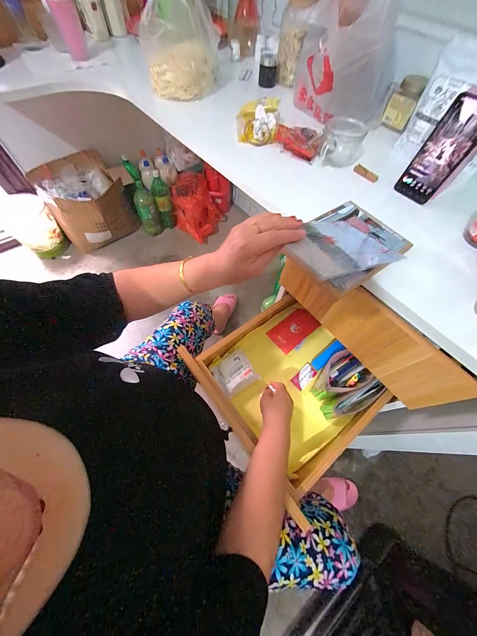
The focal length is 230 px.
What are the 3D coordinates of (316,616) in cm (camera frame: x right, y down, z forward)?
(23.8, 90.7, 69.7)

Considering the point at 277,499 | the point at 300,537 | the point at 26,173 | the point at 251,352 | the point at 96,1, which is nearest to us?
the point at 277,499

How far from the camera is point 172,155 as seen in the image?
127.3 centimetres

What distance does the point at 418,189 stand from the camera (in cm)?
49.1

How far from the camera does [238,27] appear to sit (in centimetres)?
85.4

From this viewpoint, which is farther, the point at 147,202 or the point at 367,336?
the point at 147,202

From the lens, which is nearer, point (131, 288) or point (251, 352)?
point (131, 288)

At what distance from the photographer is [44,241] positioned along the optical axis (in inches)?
49.67

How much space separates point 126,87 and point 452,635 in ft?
5.929

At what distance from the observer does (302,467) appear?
49.1 cm

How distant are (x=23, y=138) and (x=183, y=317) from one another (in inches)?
45.21

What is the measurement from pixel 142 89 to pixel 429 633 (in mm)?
1751

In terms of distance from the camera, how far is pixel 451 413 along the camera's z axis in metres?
0.423

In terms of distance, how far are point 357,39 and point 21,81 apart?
37.75 inches

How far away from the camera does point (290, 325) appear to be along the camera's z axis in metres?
0.671

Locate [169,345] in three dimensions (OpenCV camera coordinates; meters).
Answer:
(-0.180, 0.070, 0.594)

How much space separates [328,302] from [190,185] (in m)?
1.197

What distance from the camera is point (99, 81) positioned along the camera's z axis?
0.750m

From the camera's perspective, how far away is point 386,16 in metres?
0.459

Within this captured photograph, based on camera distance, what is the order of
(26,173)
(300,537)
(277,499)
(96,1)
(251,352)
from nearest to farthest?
(277,499), (300,537), (251,352), (96,1), (26,173)

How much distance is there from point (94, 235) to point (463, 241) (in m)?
1.485

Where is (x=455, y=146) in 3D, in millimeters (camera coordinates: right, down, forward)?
(405, -322, 429)

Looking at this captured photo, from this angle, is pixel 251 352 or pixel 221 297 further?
pixel 221 297
